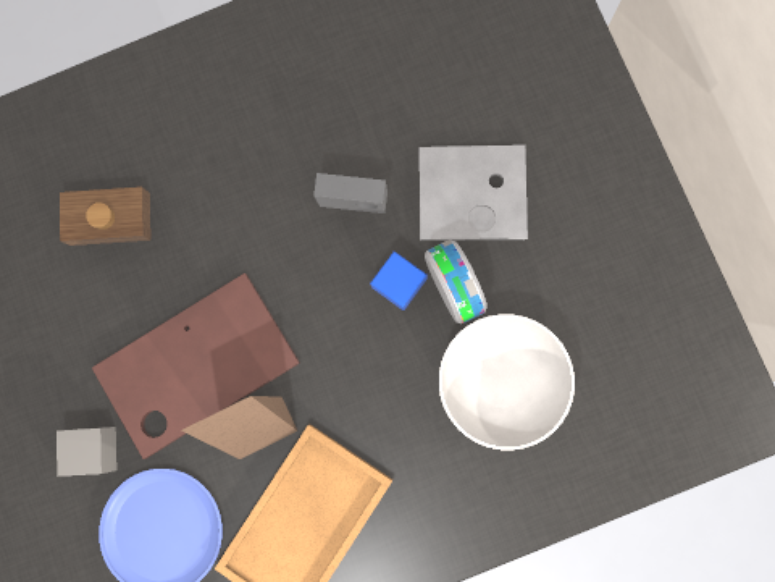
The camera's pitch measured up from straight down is 7 deg.
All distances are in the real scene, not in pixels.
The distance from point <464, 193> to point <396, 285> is 0.133 meters.
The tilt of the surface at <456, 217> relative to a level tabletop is 0 deg.
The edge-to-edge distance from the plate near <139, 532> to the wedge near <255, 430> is 0.046 meters.
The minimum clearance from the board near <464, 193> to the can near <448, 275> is 0.017 meters.
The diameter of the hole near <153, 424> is 0.029 meters.
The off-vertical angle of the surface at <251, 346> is 90 deg.
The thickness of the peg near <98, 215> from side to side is 0.027 meters.
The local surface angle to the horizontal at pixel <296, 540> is 0 deg.
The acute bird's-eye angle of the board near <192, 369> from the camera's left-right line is 32 deg.
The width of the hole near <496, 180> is 0.016 meters.
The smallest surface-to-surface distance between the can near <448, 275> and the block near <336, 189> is 0.068 meters.
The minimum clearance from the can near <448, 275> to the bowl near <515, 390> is 0.006 meters.
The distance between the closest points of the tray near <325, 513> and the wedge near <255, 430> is 0.008 meters.
